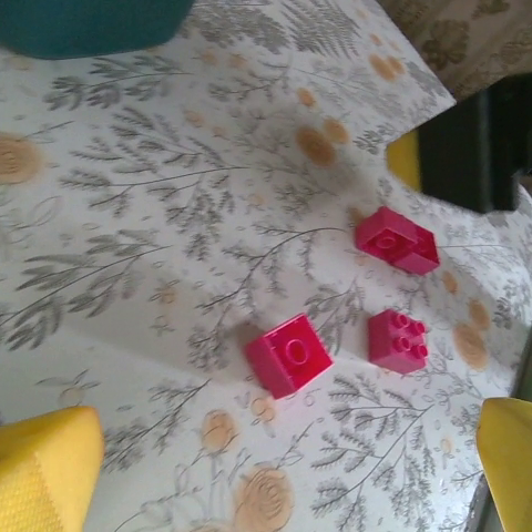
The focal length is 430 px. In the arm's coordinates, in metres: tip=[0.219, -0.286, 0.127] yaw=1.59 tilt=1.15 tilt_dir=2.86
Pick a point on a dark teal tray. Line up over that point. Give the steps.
Dark teal tray: at (39, 28)
Where the gripper would land: (137, 486)
Gap right in the image ≈ -0.096 m
Gap up in the image ≈ 0.194 m
Image right, in the arm's axes = (cos(yaw), sin(yaw)) = (cos(1.59), sin(1.59)) = (-0.019, 1.000)
Image up, in the arm's axes = (-sin(yaw), cos(yaw)) = (-1.000, -0.019)
Move = gap right × image right + gap up × image up = -0.096 × (-0.019, 1.000) + 0.194 × (-1.000, -0.019) = (-0.192, -0.100) m
Target = tip + move = (0.219, -0.286) + (-0.192, -0.100) = (0.027, -0.386) m
Length of the move = √((-0.192)² + (-0.100)²) = 0.216 m
Already lined up (within 0.02 m)? 0.216 ≥ 0.02, so no
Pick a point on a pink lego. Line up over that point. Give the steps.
Pink lego: at (288, 355)
Where the gripper would land: (137, 486)
Gap right in the image ≈ 0.057 m
Gap up in the image ≈ 0.061 m
Image right, in the arm's axes = (cos(yaw), sin(yaw)) = (cos(1.59), sin(1.59)) = (-0.019, 1.000)
Image up, in the arm's axes = (-sin(yaw), cos(yaw)) = (-1.000, -0.019)
Move = gap right × image right + gap up × image up = 0.057 × (-0.019, 1.000) + 0.061 × (-1.000, -0.019) = (-0.062, 0.056) m
Target = tip + move = (0.219, -0.286) + (-0.062, 0.056) = (0.157, -0.230) m
Length of the move = √((-0.062)² + 0.056²) = 0.084 m
Already lined up (within 0.02 m)? 0.084 ≥ 0.02, so no
